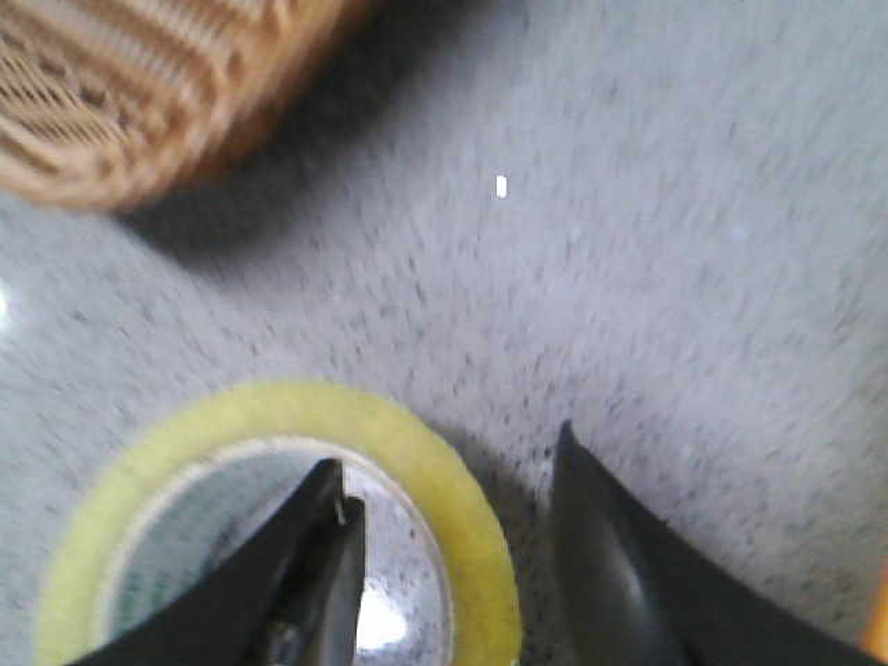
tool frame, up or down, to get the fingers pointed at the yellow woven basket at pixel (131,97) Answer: Up
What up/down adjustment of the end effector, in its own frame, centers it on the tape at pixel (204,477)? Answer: Down 2.4 cm
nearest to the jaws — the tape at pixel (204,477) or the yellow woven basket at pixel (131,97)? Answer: The tape
